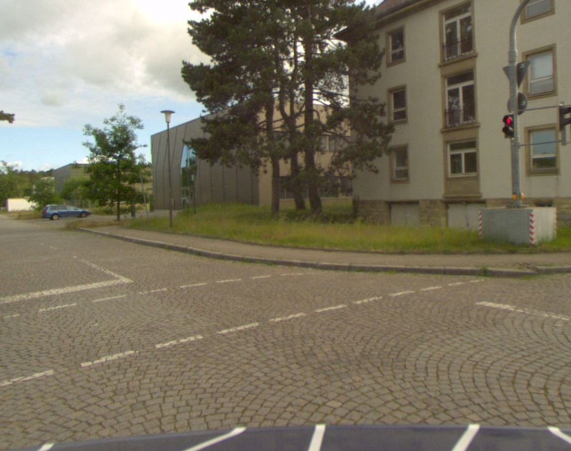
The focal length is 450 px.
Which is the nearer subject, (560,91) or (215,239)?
(215,239)

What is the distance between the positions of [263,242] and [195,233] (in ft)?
17.4

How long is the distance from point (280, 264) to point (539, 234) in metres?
6.32

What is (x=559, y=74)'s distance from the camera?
1822 centimetres

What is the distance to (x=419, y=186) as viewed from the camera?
25.1 metres

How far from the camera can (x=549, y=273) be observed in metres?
8.71

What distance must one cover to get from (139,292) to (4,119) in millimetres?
39947

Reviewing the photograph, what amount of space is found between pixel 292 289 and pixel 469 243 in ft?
18.3

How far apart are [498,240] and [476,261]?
1294mm

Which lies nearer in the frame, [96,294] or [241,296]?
[241,296]

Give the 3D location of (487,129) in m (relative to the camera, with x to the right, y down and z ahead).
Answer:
(10.00, -4.68, 21.29)

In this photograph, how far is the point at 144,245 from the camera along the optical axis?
703 inches

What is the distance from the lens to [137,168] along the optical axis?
99.8 feet

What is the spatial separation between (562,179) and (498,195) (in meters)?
3.04

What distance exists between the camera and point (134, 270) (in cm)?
1121

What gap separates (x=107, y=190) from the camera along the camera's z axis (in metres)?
30.7

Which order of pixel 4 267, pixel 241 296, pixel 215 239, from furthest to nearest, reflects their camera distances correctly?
pixel 215 239
pixel 4 267
pixel 241 296

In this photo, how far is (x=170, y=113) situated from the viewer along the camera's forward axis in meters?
20.7

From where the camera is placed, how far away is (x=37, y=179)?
188 ft

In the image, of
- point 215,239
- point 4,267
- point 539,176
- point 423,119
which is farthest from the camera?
point 423,119

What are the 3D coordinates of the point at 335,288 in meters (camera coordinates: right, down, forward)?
(0.94, 1.12, 8.21)

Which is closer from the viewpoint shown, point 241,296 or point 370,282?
point 241,296

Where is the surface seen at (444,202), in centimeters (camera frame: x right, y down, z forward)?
(875, -125, 2392)
